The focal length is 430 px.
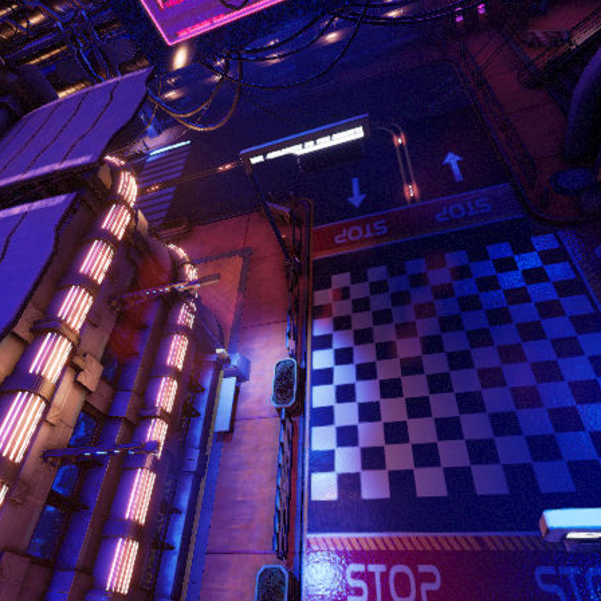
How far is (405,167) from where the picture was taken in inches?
1037

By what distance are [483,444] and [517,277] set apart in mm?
7732

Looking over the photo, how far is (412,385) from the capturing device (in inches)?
670

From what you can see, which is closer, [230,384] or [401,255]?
[230,384]

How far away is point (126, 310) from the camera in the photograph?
1449 cm

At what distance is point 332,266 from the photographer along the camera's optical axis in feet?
74.4

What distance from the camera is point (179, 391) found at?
1630cm

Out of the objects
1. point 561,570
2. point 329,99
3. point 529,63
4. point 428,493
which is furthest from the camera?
point 329,99

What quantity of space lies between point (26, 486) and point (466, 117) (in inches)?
1153

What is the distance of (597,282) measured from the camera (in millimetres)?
17663

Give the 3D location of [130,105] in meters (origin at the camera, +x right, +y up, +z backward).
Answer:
(-3.51, 4.01, -8.71)

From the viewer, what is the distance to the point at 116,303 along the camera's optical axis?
13.4 m

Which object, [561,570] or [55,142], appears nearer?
[55,142]

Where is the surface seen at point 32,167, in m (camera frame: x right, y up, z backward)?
(-5.11, 2.54, -7.92)

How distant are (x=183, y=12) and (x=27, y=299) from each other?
43.6 feet

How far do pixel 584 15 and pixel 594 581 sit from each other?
1375 inches

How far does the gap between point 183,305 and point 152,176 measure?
945 inches

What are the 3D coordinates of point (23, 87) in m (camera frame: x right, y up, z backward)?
(-7.37, 5.63, -11.06)

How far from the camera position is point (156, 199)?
110 feet

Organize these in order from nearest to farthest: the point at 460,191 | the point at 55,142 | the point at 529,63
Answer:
the point at 55,142
the point at 460,191
the point at 529,63

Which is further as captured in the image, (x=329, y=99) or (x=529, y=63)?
(x=329, y=99)

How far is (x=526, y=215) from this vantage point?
2103 centimetres

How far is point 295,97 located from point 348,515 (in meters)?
32.8
